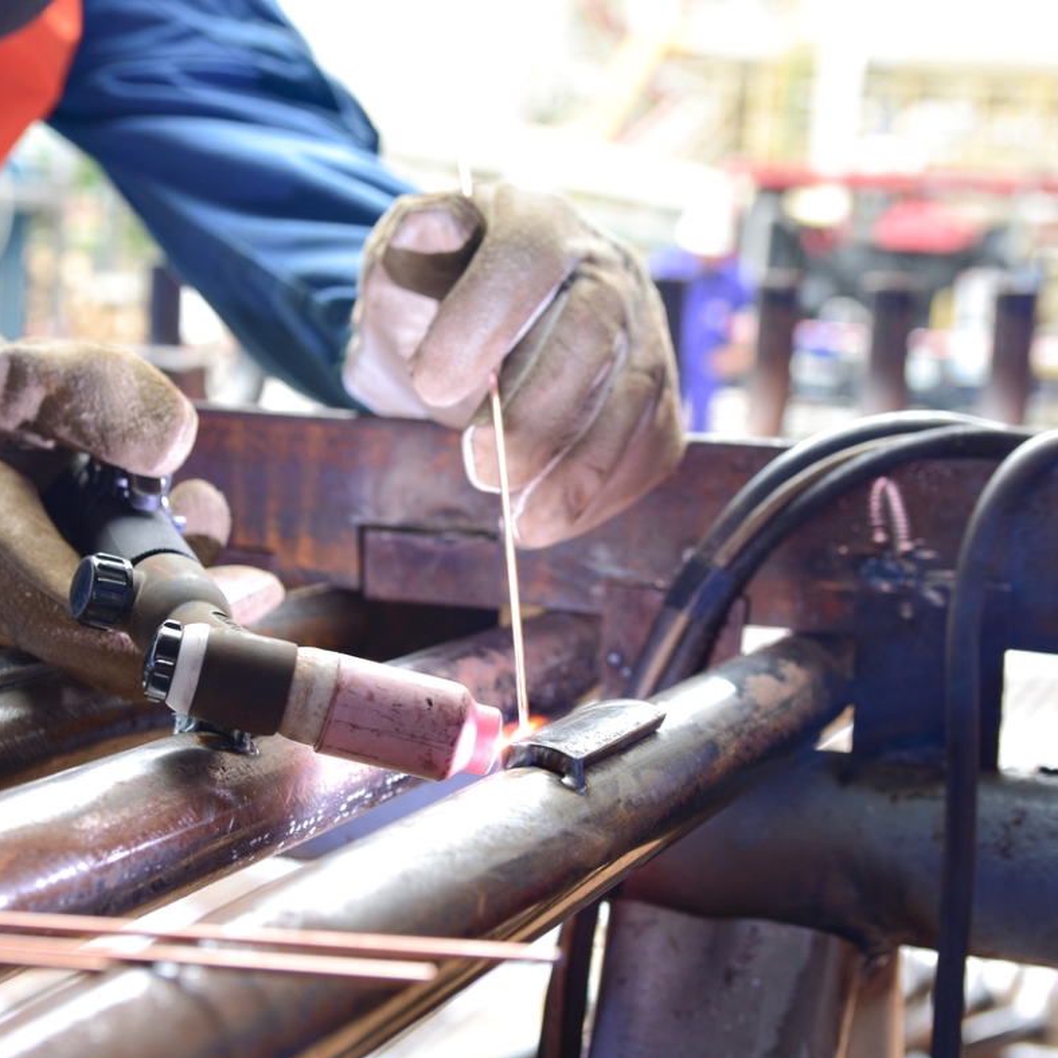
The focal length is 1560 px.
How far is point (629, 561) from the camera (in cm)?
89.9
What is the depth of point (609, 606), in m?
0.90
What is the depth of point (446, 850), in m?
0.55
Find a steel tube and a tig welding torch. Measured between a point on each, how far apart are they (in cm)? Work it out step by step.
Steel tube: at (894, 859), depth ≈ 76.0 cm
Tig welding torch: at (250, 662), depth ≈ 57.1 cm
Offset in the image plane ≈ 31.2 cm
Depth offset = 76.0 - 57.1 = 18.9 cm
Straight-line distance = √(offset in the image plane² + depth offset²) = √(31.2² + 18.9²) = 36.5 cm
